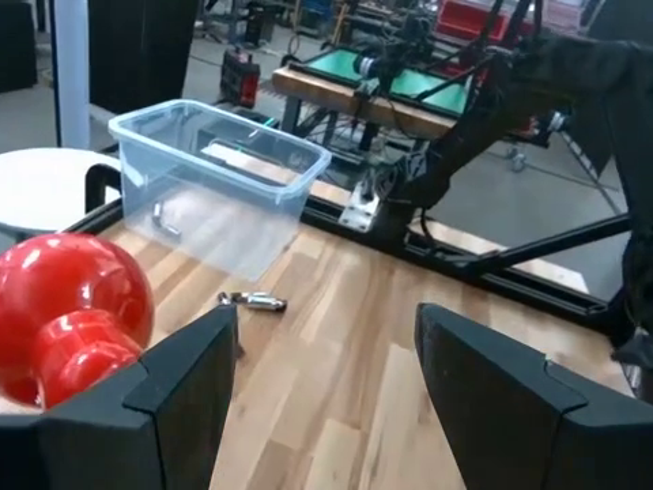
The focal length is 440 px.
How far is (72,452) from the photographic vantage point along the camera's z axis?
0.038 meters

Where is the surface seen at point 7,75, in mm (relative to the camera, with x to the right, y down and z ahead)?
(-2349, -1249, 3049)

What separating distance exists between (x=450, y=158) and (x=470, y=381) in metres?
0.549

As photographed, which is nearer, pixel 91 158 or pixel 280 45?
pixel 91 158

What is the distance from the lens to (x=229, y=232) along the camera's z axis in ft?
1.803

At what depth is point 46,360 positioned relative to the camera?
221mm

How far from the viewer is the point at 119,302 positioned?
0.271 m

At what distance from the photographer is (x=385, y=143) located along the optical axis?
3.316 metres

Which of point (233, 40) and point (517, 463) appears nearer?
point (517, 463)

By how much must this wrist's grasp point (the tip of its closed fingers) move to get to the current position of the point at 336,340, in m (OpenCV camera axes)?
(0.010, 0.095, 0.422)

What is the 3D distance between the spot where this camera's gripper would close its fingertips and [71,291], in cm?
21.4

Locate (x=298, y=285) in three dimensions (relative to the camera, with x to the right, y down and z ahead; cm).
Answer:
(-4.0, 5.5, 60.6)

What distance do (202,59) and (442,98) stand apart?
3858 mm

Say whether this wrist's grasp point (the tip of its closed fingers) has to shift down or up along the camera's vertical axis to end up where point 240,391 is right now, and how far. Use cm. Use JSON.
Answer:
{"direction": "down", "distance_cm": 12.6}

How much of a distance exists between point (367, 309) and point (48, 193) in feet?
2.692

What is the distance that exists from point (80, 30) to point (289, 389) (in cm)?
234.3

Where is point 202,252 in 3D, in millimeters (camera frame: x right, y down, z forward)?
(-169, 10, 584)

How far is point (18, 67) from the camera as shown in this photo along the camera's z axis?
3.103 m

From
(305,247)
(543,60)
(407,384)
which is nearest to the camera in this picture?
(543,60)

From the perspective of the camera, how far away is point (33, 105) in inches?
118.64

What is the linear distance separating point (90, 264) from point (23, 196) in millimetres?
857

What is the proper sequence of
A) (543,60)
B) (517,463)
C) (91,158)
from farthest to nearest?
(91,158) → (543,60) → (517,463)

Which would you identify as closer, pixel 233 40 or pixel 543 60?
pixel 543 60

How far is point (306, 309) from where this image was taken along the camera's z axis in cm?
56.6

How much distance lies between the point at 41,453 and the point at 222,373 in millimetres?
55

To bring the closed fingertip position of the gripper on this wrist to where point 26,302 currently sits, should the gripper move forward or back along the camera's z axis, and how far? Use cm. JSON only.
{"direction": "forward", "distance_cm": 13.6}

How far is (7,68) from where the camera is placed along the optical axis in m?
3.026
